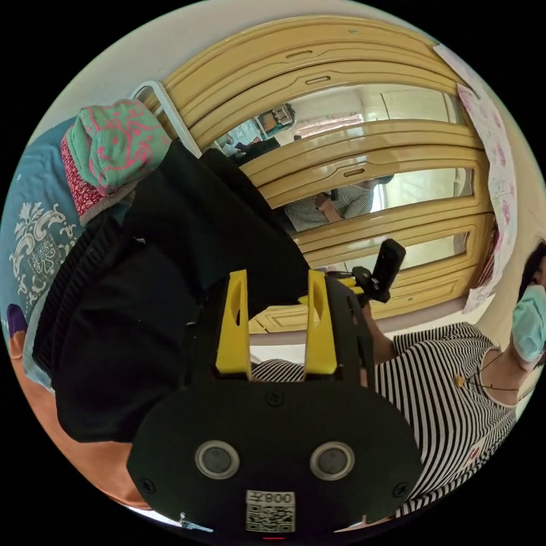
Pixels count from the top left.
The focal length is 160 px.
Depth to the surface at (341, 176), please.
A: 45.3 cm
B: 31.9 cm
A
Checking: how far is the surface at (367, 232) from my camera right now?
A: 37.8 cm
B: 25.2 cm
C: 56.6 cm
C
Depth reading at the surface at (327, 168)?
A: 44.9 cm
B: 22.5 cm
A
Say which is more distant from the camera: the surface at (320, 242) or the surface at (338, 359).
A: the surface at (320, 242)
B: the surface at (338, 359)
A
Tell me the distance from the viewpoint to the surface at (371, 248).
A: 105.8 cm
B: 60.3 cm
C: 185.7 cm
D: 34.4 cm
B
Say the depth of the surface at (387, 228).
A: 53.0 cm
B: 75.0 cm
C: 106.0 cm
A
